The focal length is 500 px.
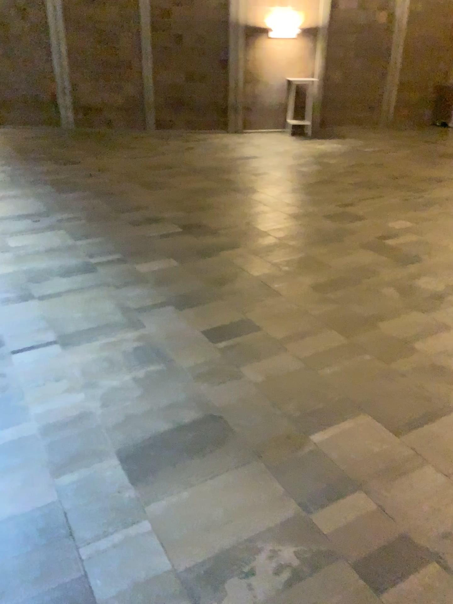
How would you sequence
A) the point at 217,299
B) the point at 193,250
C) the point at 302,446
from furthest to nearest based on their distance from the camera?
the point at 193,250, the point at 217,299, the point at 302,446

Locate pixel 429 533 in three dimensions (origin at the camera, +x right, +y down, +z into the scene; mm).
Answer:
(843, 984, 2080)

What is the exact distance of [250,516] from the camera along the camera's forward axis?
84.5 inches

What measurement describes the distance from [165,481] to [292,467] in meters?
0.61

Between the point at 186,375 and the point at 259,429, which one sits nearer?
the point at 259,429

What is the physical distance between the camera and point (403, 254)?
4.92 m

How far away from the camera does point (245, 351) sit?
3.34 metres

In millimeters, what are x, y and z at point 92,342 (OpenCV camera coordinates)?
(-911, 319, 3432)

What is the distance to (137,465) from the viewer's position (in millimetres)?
2412

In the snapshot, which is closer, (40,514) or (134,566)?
(134,566)

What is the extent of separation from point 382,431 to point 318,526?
729 mm

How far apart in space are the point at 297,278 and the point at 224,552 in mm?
2756

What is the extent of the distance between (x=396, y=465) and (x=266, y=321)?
1.52 m

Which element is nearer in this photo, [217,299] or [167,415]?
[167,415]

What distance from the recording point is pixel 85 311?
3.82 metres

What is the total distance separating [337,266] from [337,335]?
1262 millimetres

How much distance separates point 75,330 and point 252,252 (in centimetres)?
203

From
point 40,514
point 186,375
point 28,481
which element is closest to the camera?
point 40,514

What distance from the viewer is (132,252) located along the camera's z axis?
4898 mm

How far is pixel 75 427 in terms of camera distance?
265 centimetres

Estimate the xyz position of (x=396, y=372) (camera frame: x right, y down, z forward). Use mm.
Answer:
(1061, 481, 3123)

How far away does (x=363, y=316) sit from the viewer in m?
3.79

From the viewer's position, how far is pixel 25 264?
181 inches
